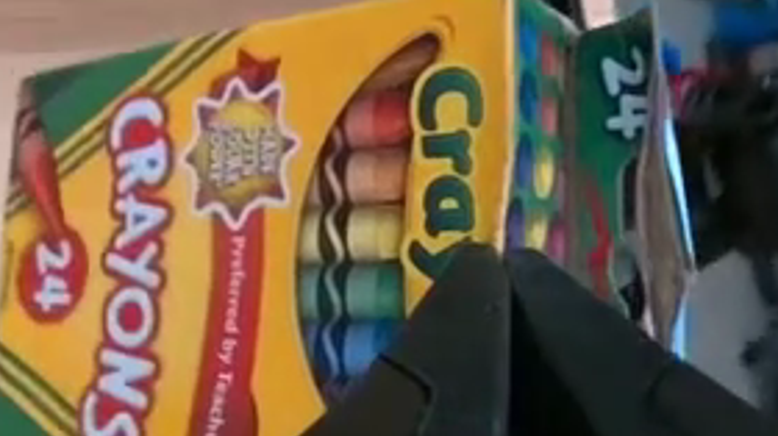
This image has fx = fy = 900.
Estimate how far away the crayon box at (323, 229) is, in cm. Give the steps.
True size: about 10.6 cm
Opposite edges: (0, 293), (660, 163)
Size in pixels = sqrt((660 - 0)^2 + (293 - 163)^2) = 673 px
Depth = focal length * true size / size in pixels = 900 * 10.6 / 673 = 14.2 cm
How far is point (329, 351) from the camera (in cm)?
12.0
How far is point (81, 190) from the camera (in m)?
0.144
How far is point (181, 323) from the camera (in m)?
0.131
